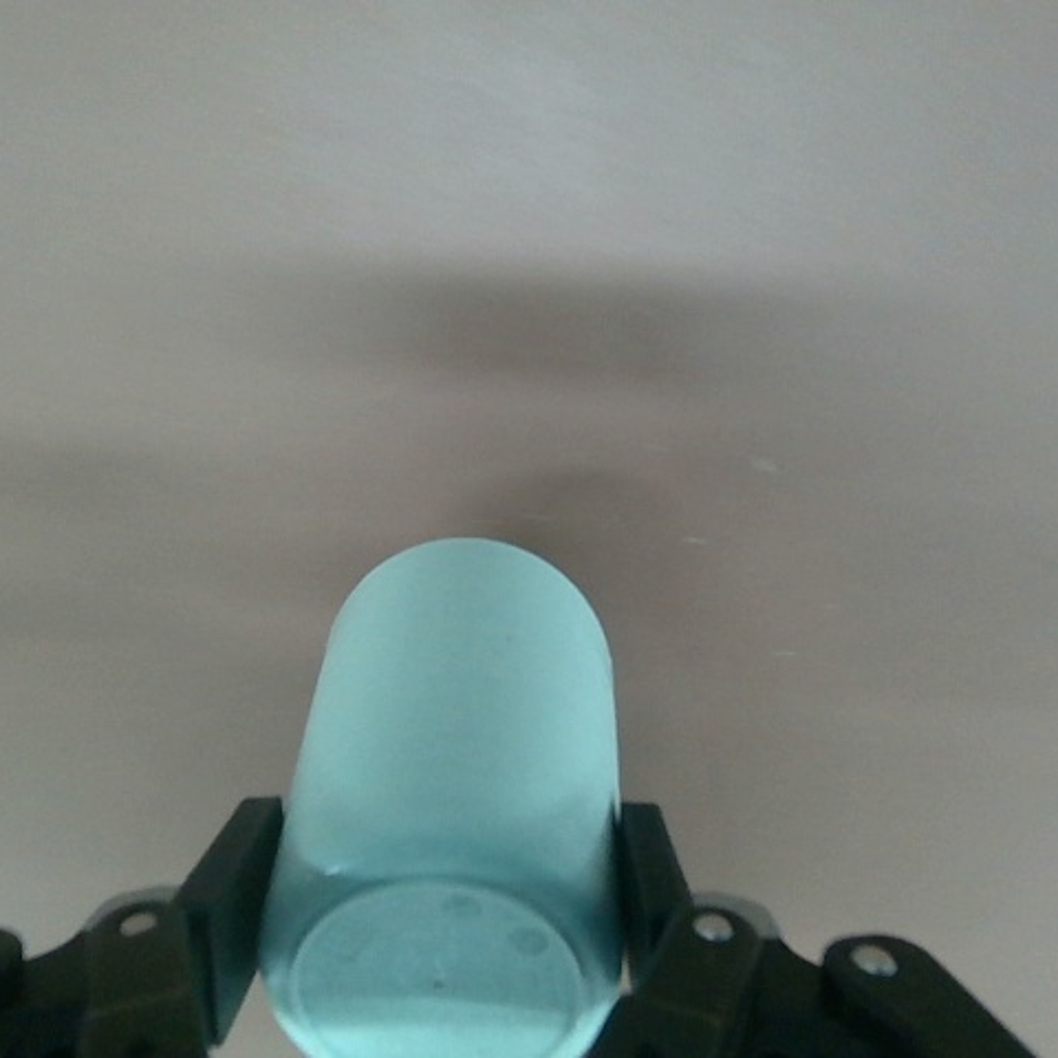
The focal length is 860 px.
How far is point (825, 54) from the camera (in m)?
0.267
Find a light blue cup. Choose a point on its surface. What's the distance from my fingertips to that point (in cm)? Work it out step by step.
Where the fingertips would meet: at (456, 842), depth ≈ 16.4 cm
Light blue cup: at (441, 924), depth ≈ 12.1 cm
Forward = object depth − fingertip depth = 12.1 − 16.4 = -4.3 cm
Right of the fingertips ≈ 0.1 cm
Down from the fingertips ≈ -0.4 cm
Straight-line distance = √(forward² + right² + down²) = √((-4.3)² + 0.1² + (-0.4)²) = 4.3 cm
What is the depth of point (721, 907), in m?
0.117
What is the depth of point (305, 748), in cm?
15.8
